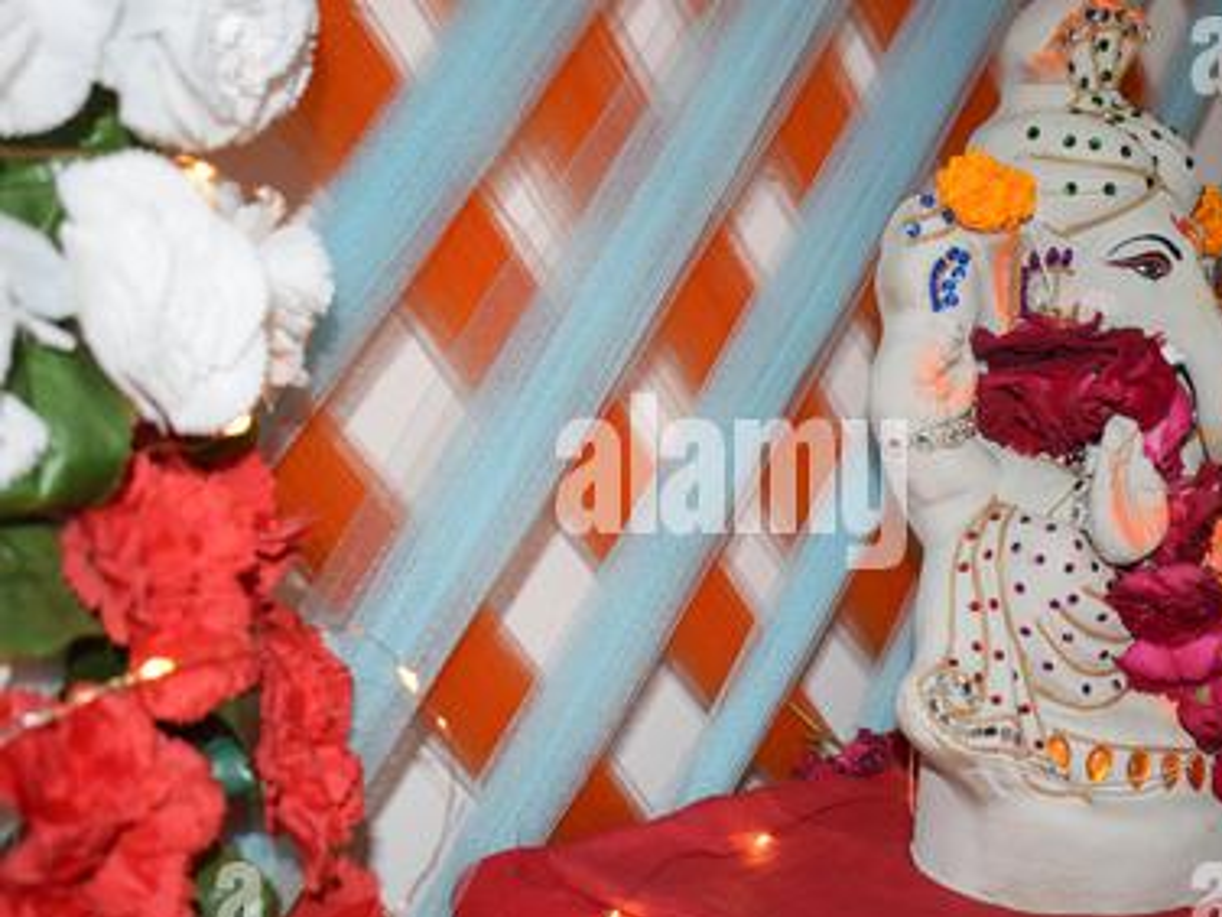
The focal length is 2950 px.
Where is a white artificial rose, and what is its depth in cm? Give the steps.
Pixel: (167, 291)
Opposite edges: (105, 157), (225, 424)
Size in pixels = sqrt((225 - 105)^2 + (424 - 157)^2) = 293 px
Real size: about 9.5 cm
Distance from the camera = focal length * real size / size in pixels = 2950 * 9.5 / 293 = 95.6 cm
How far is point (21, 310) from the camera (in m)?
0.95
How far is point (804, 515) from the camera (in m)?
1.36
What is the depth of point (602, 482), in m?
1.26
